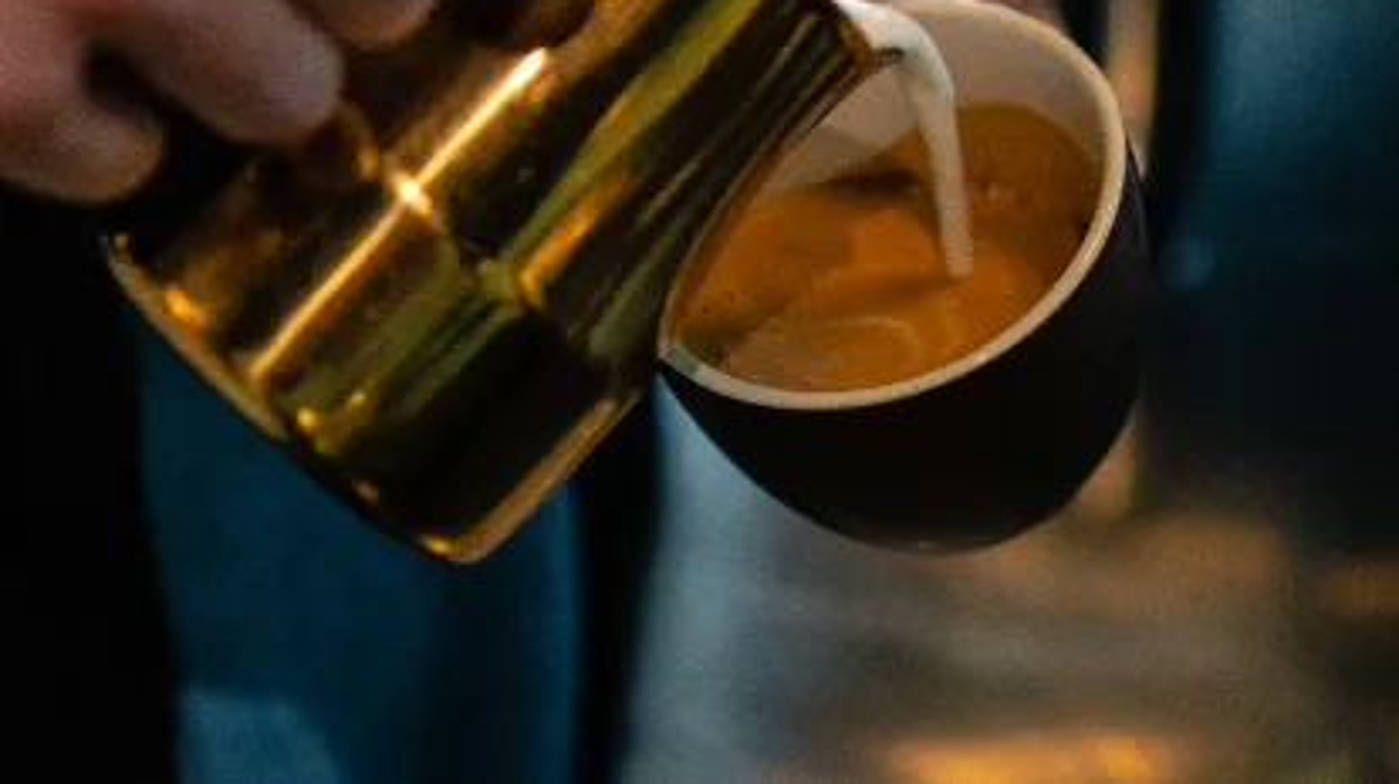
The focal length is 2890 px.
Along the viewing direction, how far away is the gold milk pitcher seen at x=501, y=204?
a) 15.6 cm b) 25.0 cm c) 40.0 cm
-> c)
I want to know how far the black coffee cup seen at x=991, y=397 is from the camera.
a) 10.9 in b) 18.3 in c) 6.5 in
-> b)
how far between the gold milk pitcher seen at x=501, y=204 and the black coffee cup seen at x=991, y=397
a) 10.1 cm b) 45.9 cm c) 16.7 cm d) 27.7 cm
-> a)
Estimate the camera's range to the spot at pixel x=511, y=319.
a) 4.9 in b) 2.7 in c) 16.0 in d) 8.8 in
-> c)
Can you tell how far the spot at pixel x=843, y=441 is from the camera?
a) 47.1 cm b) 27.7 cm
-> a)
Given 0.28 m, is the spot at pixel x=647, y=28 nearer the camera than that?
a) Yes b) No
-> b)
